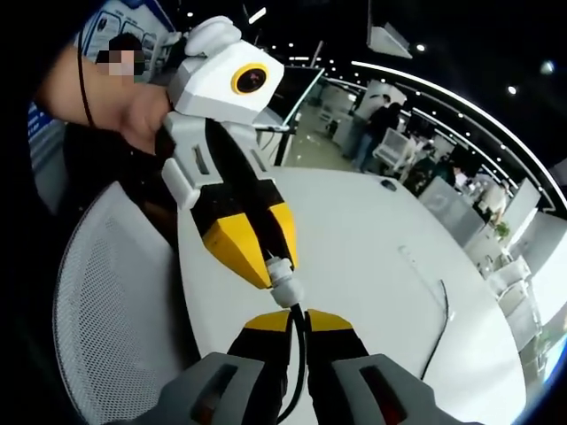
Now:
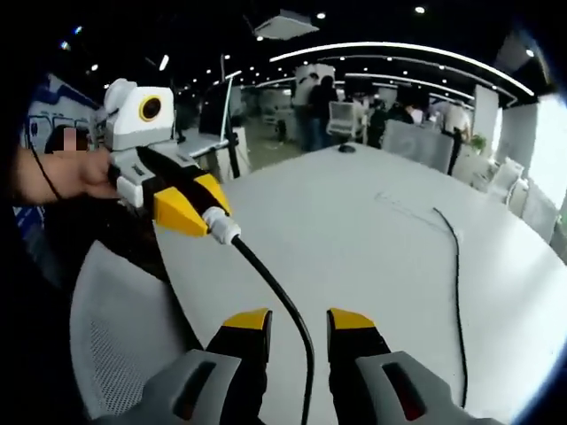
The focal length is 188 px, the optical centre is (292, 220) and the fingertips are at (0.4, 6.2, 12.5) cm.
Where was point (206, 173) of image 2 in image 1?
[283, 201]
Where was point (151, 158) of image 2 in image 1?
[221, 144]
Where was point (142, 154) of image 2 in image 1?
[209, 130]
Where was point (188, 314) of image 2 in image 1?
[188, 297]
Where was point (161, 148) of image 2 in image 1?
[238, 134]
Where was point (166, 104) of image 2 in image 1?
[270, 84]
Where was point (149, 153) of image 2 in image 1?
[220, 134]
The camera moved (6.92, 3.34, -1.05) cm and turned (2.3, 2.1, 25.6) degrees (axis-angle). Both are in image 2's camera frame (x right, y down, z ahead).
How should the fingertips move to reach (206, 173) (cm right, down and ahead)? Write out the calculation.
Same point in image 1: (283, 201)
Lens distortion: too large to triangulate
Depth by eye ≈ 16.0 cm
Right of the camera ≈ -8.0 cm
Down from the camera ≈ -4.3 cm
Offset = (right, down, depth) - fingertips = (-8.0, -4.3, 16.0) - (0.4, 6.2, 12.5) = (-8.4, -10.5, 3.5) cm
Between the fingers? no
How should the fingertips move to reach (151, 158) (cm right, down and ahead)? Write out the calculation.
Same point in image 1: (221, 144)
Lens distortion: too large to triangulate
Depth by eye ≈ 14.5 cm
Right of the camera ≈ -14.3 cm
Down from the camera ≈ -6.2 cm
Offset = (right, down, depth) - fingertips = (-14.3, -6.2, 14.5) - (0.4, 6.2, 12.5) = (-14.7, -12.4, 2.0) cm
Between the fingers? no
